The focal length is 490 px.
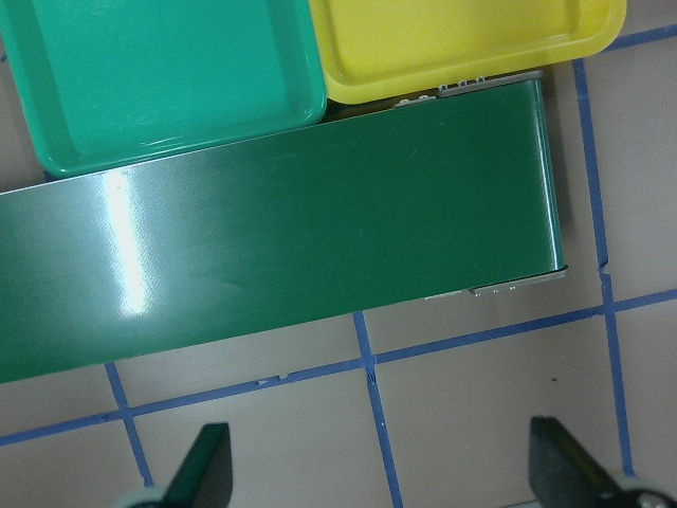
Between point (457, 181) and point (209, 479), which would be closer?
point (209, 479)

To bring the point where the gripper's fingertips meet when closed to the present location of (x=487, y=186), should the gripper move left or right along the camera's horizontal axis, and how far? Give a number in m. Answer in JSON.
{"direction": "right", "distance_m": 0.103}

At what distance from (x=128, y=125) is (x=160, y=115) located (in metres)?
0.03

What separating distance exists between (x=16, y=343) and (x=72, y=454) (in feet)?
0.55

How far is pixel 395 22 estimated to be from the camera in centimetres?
42.4

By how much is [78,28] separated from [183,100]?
0.10 meters

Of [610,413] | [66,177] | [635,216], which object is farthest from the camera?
[610,413]

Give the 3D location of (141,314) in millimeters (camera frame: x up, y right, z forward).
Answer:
(-48, -160, 395)

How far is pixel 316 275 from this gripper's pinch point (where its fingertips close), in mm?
237

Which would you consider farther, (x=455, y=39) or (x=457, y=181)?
(x=455, y=39)

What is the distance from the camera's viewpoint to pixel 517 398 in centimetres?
49.4

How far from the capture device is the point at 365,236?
0.39 meters

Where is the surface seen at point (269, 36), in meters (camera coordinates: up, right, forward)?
(0.188, -0.061, 0.420)

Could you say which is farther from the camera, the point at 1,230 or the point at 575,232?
the point at 575,232

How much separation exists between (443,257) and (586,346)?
0.21m

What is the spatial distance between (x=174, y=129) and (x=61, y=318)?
7.25 inches

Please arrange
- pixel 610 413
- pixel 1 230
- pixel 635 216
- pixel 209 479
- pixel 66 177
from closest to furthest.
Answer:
pixel 209 479 → pixel 1 230 → pixel 66 177 → pixel 635 216 → pixel 610 413

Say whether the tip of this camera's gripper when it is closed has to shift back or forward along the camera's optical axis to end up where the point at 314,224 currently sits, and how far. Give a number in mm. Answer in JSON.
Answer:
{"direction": "forward", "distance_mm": 225}

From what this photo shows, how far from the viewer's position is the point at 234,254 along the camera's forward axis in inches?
15.30

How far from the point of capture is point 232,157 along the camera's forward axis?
0.38 meters

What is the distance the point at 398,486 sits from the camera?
51.1 cm

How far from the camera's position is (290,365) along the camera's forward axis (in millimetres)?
483

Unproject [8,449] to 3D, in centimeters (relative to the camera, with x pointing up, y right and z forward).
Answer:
(-19.7, -33.7, 49.6)

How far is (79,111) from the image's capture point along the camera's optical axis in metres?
0.43

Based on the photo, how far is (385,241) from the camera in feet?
1.27

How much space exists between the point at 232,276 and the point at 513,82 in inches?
10.39

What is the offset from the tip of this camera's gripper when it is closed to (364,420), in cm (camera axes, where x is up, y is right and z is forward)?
(-10.9, 1.3, 33.5)
